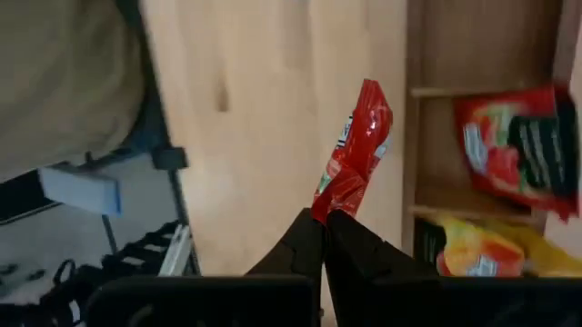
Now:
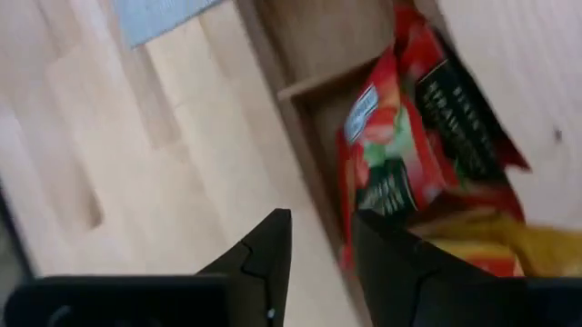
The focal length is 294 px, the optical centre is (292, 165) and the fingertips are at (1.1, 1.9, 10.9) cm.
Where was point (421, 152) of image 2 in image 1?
[498, 156]
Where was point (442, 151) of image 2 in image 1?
[516, 163]
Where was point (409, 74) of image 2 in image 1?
[517, 110]
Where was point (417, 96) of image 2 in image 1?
[512, 123]
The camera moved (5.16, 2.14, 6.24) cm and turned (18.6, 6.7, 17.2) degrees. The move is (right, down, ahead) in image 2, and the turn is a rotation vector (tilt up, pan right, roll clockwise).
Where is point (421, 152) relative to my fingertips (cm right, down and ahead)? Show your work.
In image 1: (498, 156)
Lens distortion: small
Corrected for the turn = (498, 156) rotated by (-18.6, -6.7, -17.2) degrees = (455, 196)
Parallax in y = 196 - 152 = 44 px
Pixels from centre = 196 - 165 = 31 px
Depth = (focal length * move down - pixels from centre * move ahead) / parallax = (294 * 2.14 - 31 * 6.24) / 44 = (629.16 - 193.44) / 44 = 435.72 / 44 = 9.9 cm
Right of the camera = (x - centre x) * depth / focal length = (421 - 292) * 9.9 / 294 = 4.3 cm
Down from the camera = (y - centre y) * depth / focal length = (152 - 165) * 9.9 / 294 = -0.4 cm
From the fingertips = (right, down, depth) - fingertips = (4.3, -0.4, 9.9) - (1.1, 1.9, 10.9) = (3.2, -2.3, -1.0) cm
If I closed now, would that point be between the fingertips? no
